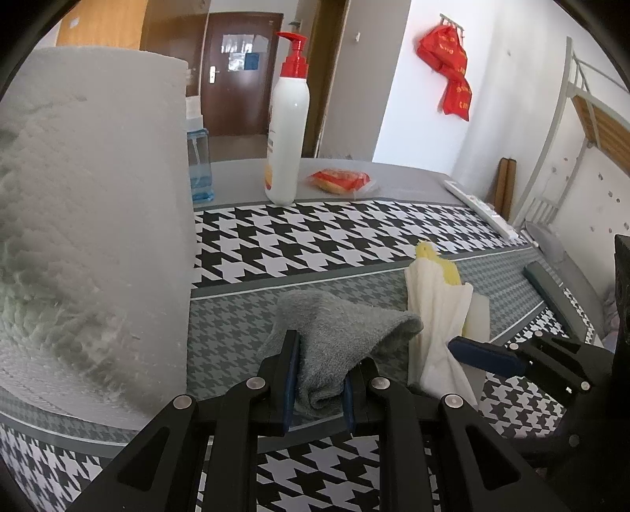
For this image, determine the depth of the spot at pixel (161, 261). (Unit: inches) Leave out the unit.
4
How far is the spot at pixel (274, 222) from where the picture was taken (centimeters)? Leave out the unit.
25
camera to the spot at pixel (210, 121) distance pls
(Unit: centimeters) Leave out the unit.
273
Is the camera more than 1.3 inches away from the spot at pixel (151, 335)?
yes
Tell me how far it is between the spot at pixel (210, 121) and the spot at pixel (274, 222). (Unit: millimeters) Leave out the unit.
3596
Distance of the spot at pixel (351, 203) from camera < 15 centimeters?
no
